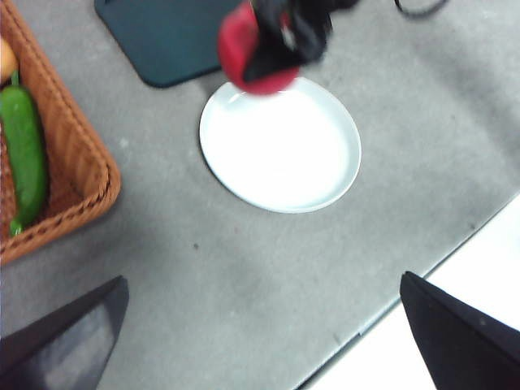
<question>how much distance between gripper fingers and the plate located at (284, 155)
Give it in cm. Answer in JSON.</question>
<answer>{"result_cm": 31.1}</answer>
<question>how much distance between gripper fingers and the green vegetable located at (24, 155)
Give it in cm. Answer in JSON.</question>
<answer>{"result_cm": 30.3}</answer>
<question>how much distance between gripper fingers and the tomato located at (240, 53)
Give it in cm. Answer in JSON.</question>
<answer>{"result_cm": 24.2}</answer>
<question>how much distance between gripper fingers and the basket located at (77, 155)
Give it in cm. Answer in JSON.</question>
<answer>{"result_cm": 27.1}</answer>
